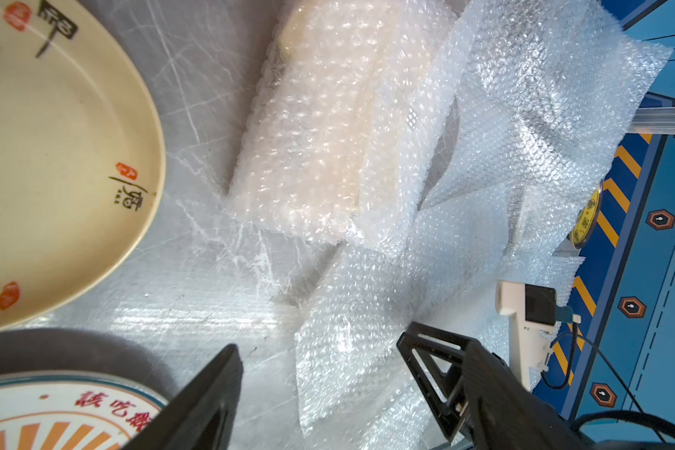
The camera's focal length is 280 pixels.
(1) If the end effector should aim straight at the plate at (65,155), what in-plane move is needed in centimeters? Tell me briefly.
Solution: Needs 14.0cm to the left and 4.5cm up to point at the plate at (65,155).
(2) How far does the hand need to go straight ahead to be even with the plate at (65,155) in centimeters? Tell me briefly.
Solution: Approximately 6.8cm.
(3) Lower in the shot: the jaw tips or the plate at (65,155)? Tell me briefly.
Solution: In the shot, the jaw tips appear lower than the plate at (65,155).
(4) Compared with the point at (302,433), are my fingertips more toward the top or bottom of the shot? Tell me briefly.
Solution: The fingertips are nearer the top of the shot than the point at (302,433).
